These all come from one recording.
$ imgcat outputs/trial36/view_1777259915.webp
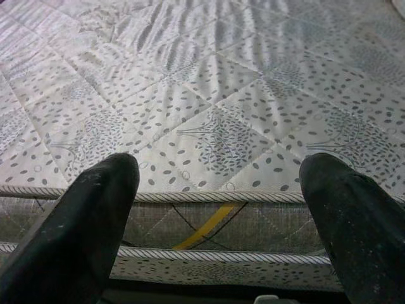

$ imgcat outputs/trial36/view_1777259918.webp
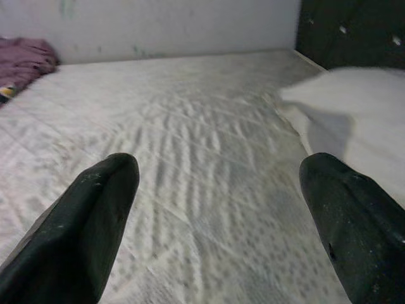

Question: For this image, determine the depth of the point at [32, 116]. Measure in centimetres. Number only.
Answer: 83.0

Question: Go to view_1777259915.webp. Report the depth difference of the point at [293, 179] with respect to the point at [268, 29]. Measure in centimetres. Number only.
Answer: -21.8

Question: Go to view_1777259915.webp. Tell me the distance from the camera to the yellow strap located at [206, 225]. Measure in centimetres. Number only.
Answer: 25.5

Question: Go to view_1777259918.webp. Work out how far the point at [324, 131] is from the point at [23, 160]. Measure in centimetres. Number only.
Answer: 69.6

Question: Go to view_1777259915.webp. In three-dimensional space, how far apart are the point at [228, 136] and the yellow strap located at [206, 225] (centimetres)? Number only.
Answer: 10.3

